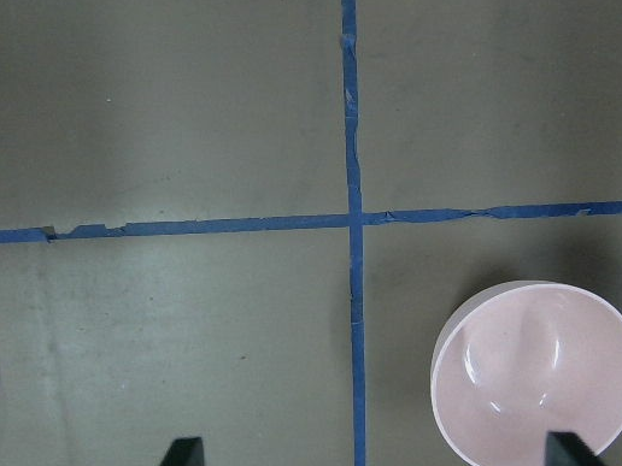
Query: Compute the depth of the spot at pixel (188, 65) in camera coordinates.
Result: 15.2 inches.
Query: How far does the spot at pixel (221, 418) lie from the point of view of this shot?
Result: 17.6 inches.
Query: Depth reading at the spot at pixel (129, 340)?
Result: 16.9 inches.
